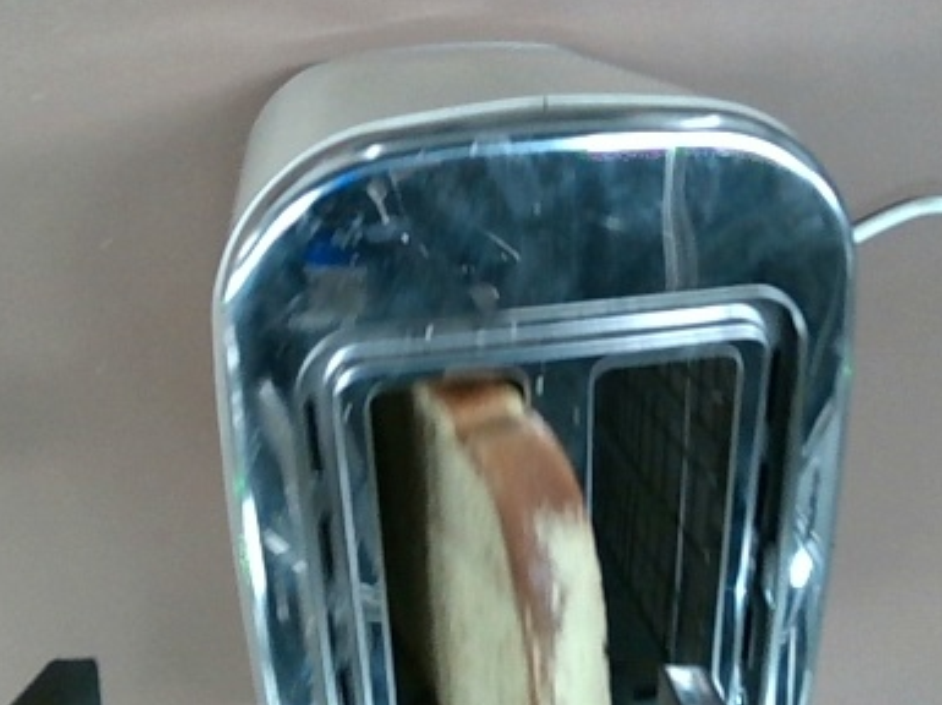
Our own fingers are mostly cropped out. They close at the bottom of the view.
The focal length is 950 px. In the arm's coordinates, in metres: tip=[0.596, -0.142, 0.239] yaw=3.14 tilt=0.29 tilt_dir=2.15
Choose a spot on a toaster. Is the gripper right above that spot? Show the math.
Toaster: at (578, 228)
Spot straight below the gripper: (359, 504)
Error right in the image ~ 0.050 m
Error up in the image ~ 0.064 m
Image right, in the arm's axes = (cos(yaw), sin(yaw)) = (cos(3.14), sin(3.14)) = (-1.000, 0.002)
Image up, in the arm's axes = (-sin(yaw), cos(yaw)) = (-0.002, -1.000)
Move = error right * image right + error up * image up = 0.050 * (-1.000, 0.002) + 0.064 * (-0.002, -1.000) = (-0.050, -0.064) m
New position = tip + move = (0.596, -0.142) + (-0.050, -0.064) = (0.546, -0.206) m
Length of the move = sqrt((-0.050)**2 + (-0.064)**2) = 0.081 m
Lined up (within 0.02 m)? 0.081 >= 0.02, so no
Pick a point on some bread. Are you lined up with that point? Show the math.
Bread: at (512, 583)
Spot straight below the gripper: (359, 504)
Error right in the image ~ 0.029 m
Error up in the image ~ -0.002 m
Image right, in the arm's axes = (cos(yaw), sin(yaw)) = (cos(3.14), sin(3.14)) = (-1.000, 0.002)
Image up, in the arm's axes = (-sin(yaw), cos(yaw)) = (-0.002, -1.000)
Move = error right * image right + error up * image up = 0.029 * (-1.000, 0.002) + (-0.002) * (-0.002, -1.000) = (-0.029, 0.002) m
New position = tip + move = (0.596, -0.142) + (-0.029, 0.002) = (0.567, -0.140) m
Length of the move = sqrt((-0.029)**2 + 0.002**2) = 0.029 m
Lined up (within 0.02 m)? 0.029 >= 0.02, so no
